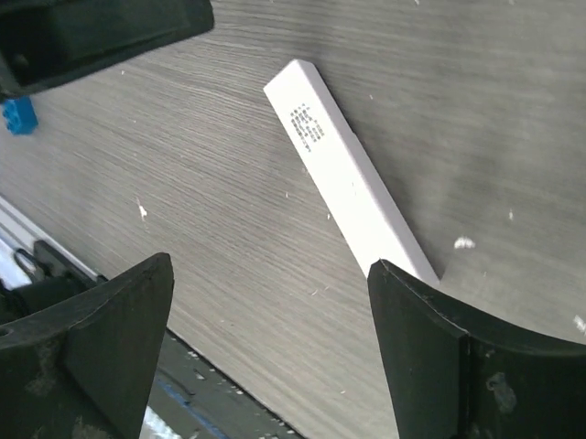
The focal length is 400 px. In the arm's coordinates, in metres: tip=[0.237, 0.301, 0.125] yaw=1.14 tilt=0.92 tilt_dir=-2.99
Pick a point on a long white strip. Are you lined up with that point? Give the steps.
Long white strip: at (379, 237)
Spot straight below the gripper: (368, 230)
Gap right in the picture ≈ 0.006 m
Gap up in the picture ≈ -0.004 m
Picture right, in the arm's axes = (cos(yaw), sin(yaw)) = (cos(1.14), sin(1.14)) = (0.418, 0.909)
Picture up, in the arm's axes = (-sin(yaw), cos(yaw)) = (-0.909, 0.418)
Move = gap right × picture right + gap up × picture up = 0.006 × (0.418, 0.909) + (-0.004) × (-0.909, 0.418) = (0.006, 0.004) m
Target = tip + move = (0.237, 0.301) + (0.006, 0.004) = (0.243, 0.305) m
Distance to move = √(0.006² + 0.004²) = 0.007 m
Lined up (within 0.02 m)? 0.007 < 0.02, so yes
